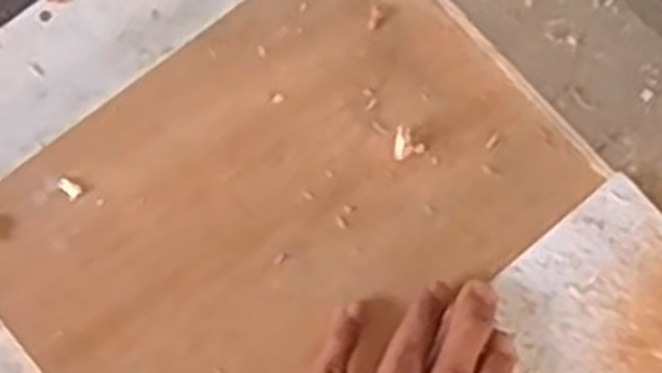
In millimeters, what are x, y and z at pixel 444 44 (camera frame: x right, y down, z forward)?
(58, -74, 597)

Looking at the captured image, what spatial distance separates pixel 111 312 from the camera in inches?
21.07

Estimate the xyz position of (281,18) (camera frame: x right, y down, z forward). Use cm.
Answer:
(-2.6, -8.8, 59.3)

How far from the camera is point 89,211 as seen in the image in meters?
0.549

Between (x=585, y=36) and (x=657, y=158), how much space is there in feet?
0.238

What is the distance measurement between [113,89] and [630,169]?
0.264 meters

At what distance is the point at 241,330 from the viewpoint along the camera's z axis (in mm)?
541

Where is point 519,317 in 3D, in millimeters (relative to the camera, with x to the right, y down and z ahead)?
(88, 62, 538)

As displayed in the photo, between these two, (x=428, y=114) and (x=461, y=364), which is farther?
(x=428, y=114)

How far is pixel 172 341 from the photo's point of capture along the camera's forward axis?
0.536m

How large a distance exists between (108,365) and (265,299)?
82mm

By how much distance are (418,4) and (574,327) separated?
0.186 m

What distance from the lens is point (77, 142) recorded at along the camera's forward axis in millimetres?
560

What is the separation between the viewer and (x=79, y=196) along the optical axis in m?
0.549

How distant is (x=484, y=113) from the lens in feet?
1.931

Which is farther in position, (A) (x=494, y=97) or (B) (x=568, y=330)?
(A) (x=494, y=97)

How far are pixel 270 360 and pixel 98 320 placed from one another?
0.085 meters

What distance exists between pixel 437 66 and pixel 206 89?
12.0 centimetres

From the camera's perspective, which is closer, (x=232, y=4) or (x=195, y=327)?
(x=195, y=327)

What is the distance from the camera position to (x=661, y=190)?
57.8cm

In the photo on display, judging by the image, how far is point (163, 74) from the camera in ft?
1.888
